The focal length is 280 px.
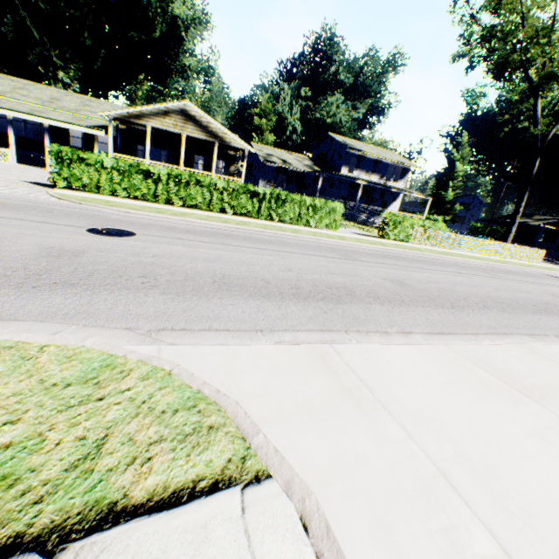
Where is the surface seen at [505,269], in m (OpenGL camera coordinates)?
(13.35, 0.59, -16.53)

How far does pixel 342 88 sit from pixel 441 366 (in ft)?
184

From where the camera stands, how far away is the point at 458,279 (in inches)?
405

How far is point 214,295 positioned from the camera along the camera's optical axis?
467 cm

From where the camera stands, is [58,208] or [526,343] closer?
[526,343]

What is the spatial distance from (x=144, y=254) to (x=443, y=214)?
210 ft

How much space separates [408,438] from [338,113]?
49.9 m

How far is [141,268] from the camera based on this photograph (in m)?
5.21

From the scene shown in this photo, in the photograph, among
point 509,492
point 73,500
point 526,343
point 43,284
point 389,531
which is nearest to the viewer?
point 73,500

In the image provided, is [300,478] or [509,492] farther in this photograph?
[509,492]

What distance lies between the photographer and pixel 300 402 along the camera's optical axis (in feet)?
8.59

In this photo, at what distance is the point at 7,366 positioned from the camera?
7.52 feet

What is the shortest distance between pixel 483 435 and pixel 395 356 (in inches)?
51.1

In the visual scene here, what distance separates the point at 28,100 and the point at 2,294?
2764cm

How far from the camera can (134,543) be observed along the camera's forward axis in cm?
139

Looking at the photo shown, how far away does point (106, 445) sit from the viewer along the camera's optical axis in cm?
182

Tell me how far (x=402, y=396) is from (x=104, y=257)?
5591 mm

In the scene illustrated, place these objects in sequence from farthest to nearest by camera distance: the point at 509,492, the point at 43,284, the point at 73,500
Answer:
the point at 43,284 → the point at 509,492 → the point at 73,500

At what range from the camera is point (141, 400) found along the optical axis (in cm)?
222

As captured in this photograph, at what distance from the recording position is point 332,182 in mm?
34750

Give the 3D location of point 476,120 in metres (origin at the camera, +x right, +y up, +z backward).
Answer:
(48.71, 39.42, -69.12)

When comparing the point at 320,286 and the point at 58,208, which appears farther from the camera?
the point at 58,208

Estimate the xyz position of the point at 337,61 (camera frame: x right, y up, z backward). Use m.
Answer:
(9.66, 36.26, -46.50)
